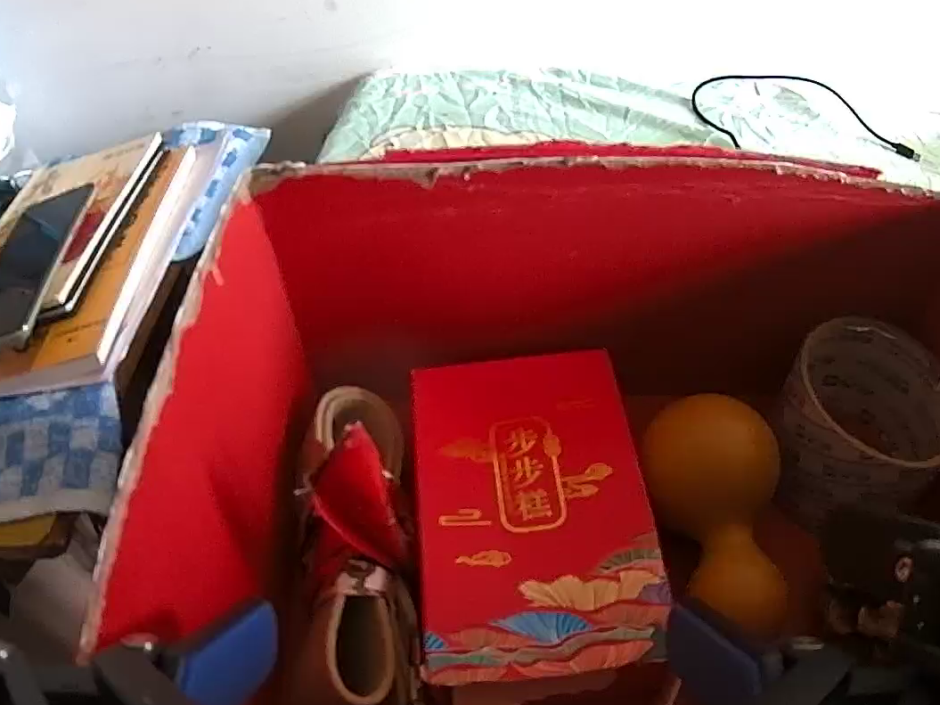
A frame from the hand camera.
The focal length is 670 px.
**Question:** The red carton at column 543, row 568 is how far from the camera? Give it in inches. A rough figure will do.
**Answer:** Roughly 9 inches from the viewpoint.

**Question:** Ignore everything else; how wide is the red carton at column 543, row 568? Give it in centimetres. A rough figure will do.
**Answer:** It's about 8 centimetres across.

